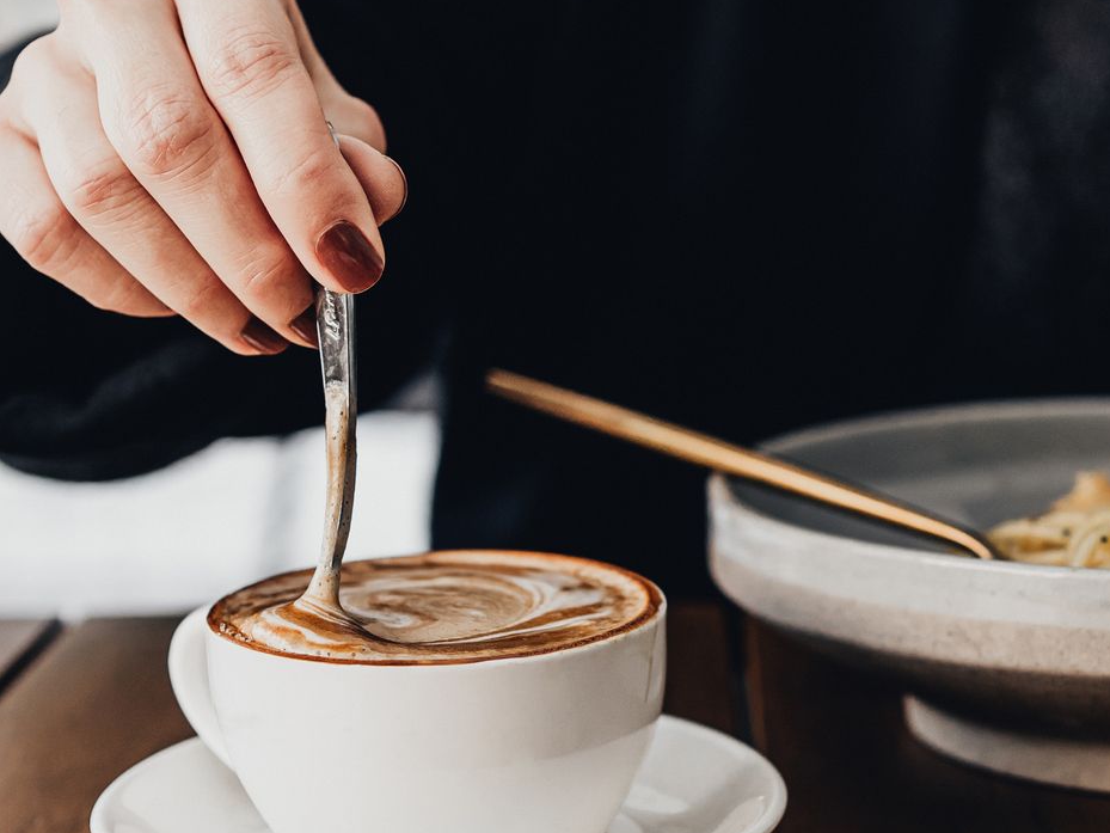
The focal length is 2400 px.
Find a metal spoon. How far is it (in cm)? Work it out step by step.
Position in the image: (731, 458)
Opposite edges: (483, 381), (994, 553)
Apparent span = sqrt((994 - 483)^2 + (553 - 381)^2) = 539 px
Real span ≈ 14.9 cm
Depth = focal length * real span / apparent span = 2400 * 14.9 / 539 = 66.3 cm
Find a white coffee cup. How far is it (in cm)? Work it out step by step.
Position in the image: (433, 757)
Opposite edges: (198, 736), (641, 757)
Apparent span = sqrt((641 - 198)^2 + (757 - 736)^2) = 443 px
Real span ≈ 9.3 cm
Depth = focal length * real span / apparent span = 2400 * 9.3 / 443 = 50.4 cm
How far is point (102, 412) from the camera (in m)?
0.792
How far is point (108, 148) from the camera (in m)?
0.596
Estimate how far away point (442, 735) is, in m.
0.490
